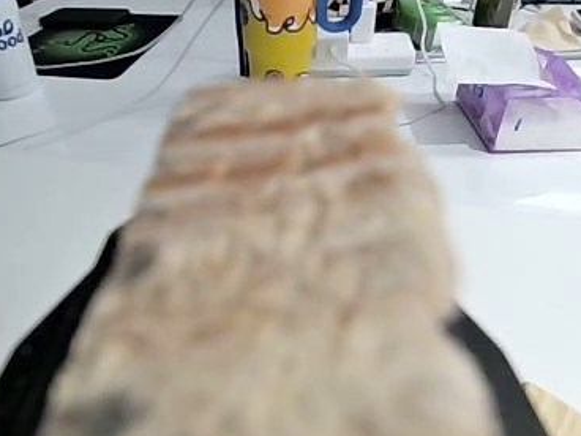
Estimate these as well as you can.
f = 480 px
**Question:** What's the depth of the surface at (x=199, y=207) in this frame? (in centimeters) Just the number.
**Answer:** 7.0

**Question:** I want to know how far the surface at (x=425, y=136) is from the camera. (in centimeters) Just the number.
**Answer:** 52.6

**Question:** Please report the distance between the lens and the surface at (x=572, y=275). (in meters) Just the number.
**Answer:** 0.374

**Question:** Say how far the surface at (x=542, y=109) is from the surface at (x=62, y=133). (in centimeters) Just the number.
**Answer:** 50.6

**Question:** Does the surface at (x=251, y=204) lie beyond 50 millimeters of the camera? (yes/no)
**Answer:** Yes.

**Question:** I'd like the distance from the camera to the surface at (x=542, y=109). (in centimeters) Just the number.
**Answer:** 47.2

